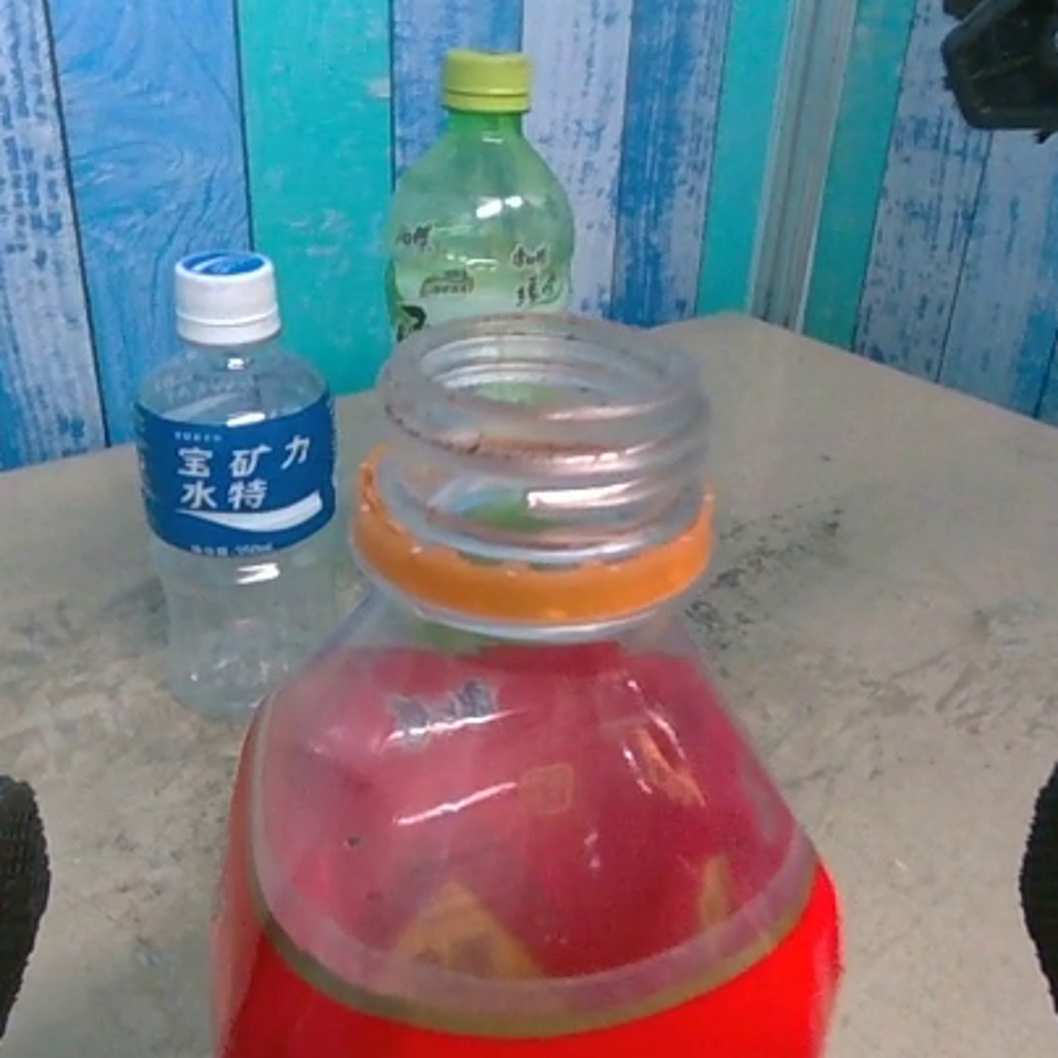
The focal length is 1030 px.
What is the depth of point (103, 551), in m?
0.46
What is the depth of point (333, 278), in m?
0.63
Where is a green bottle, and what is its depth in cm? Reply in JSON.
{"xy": [483, 216], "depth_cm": 34.1}
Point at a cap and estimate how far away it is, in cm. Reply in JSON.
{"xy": [221, 289], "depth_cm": 30.3}
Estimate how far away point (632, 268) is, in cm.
78.0
